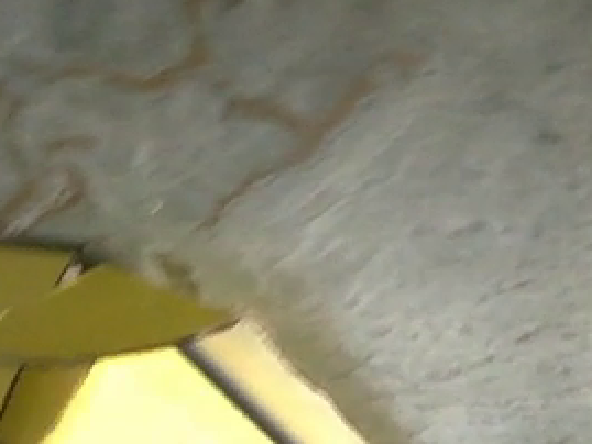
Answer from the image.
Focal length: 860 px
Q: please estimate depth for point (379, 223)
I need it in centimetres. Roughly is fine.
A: ~10 centimetres
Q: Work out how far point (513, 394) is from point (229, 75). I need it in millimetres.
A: ~73 millimetres
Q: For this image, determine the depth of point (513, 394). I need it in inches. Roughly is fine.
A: ~5 inches
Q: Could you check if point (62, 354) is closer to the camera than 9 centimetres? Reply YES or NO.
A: NO
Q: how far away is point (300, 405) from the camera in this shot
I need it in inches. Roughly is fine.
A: ~6 inches
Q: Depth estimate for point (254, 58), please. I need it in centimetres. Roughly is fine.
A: ~8 centimetres
